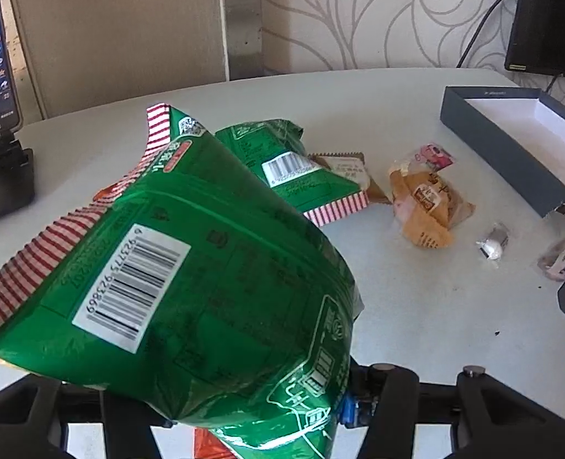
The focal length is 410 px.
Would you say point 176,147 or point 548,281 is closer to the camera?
point 176,147

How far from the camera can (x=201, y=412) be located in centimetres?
8.9

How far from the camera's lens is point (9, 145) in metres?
0.357

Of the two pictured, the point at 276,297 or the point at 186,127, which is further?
the point at 186,127

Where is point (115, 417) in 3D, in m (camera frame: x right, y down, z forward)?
(-0.033, 0.038, 0.072)

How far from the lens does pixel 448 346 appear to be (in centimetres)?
21.9

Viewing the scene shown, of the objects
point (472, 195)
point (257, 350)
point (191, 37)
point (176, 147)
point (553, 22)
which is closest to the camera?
point (257, 350)

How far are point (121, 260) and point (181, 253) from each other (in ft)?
0.047

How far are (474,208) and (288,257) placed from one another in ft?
0.839

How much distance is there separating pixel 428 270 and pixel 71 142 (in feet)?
1.229

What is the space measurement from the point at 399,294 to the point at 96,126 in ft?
1.207

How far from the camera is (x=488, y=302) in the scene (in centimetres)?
24.2

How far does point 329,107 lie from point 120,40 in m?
0.303

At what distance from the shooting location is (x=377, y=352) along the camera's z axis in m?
0.218

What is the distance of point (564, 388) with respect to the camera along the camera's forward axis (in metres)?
0.192

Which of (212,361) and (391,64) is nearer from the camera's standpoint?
(212,361)

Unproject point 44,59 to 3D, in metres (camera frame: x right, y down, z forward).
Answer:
(-0.328, -0.243, 0.472)

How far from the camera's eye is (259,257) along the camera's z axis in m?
0.104

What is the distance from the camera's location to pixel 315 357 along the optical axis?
0.100m

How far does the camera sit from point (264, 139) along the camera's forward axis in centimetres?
26.1

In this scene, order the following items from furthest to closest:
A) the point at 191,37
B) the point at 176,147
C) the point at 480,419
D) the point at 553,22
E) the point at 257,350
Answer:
the point at 553,22, the point at 191,37, the point at 176,147, the point at 257,350, the point at 480,419

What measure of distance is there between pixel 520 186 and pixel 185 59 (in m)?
0.456

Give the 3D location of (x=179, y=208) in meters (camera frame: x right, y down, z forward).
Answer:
(-0.026, -0.005, 0.101)
